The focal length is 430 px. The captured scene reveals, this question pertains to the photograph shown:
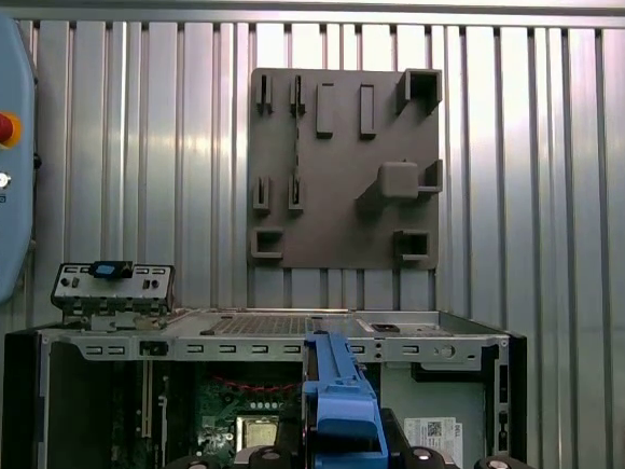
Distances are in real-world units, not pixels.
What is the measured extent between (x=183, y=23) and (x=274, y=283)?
0.308 metres

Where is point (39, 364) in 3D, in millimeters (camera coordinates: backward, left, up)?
(-287, 187, -89)

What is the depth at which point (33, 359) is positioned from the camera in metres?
0.285

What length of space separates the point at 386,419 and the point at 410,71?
384mm

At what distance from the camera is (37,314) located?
1.481 feet

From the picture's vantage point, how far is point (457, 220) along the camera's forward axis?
47.4cm

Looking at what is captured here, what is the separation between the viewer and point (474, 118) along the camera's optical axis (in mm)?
484

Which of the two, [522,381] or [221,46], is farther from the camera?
[221,46]

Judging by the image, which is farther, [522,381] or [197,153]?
[197,153]

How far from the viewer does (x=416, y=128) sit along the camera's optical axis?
47.0cm

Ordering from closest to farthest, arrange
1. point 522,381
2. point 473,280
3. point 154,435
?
point 522,381 → point 154,435 → point 473,280

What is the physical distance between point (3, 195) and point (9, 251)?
0.055m

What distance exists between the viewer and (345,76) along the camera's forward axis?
469mm

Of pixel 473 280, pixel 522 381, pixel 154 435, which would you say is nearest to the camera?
pixel 522 381

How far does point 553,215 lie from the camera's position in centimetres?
47.8

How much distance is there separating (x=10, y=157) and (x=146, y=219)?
0.138 metres

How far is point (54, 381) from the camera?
0.295 m

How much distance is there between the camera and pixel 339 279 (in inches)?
18.18

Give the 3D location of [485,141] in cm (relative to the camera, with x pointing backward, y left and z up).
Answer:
(-48.2, -19.5, 10.4)

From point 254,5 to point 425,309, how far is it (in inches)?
15.28

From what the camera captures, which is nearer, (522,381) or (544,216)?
(522,381)

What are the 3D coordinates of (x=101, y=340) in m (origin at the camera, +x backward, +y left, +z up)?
(-0.285, 0.143, -0.072)

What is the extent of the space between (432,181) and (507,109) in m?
0.137
